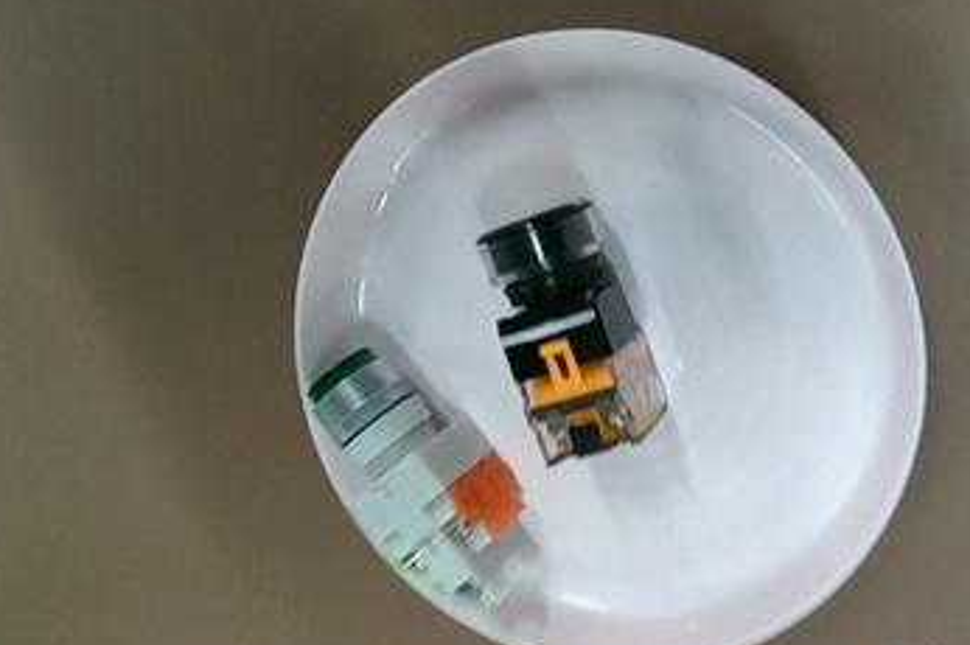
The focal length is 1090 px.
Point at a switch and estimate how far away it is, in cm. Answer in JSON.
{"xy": [570, 343], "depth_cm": 28.6}
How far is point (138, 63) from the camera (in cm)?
34.6
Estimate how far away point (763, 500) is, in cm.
31.3
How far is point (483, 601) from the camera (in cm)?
31.5
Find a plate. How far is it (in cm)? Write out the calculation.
Location: (873, 360)
Edges: (295, 350), (926, 350)
Span in the image = 926 − 295 = 631 px
Actual span ≈ 18.3 cm
Depth = focal length × actual span ÷ span in the image = 1090 × 18.3 ÷ 631 = 31.6 cm
